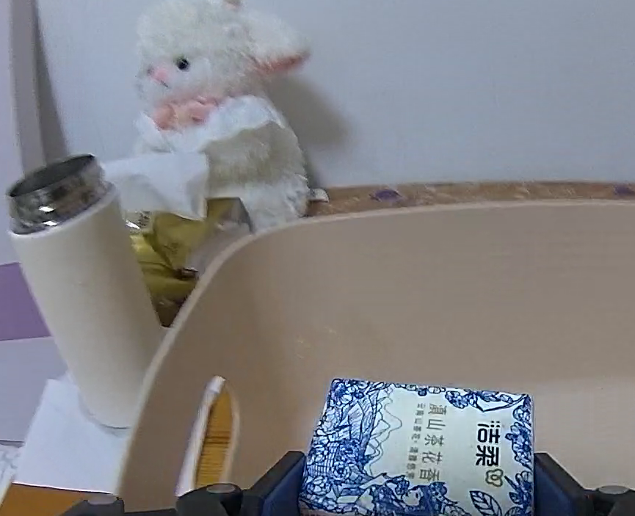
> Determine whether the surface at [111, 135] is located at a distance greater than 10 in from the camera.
Yep.
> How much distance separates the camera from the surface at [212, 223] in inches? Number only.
15.7
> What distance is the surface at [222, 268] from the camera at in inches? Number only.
8.9
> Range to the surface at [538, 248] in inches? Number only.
9.6
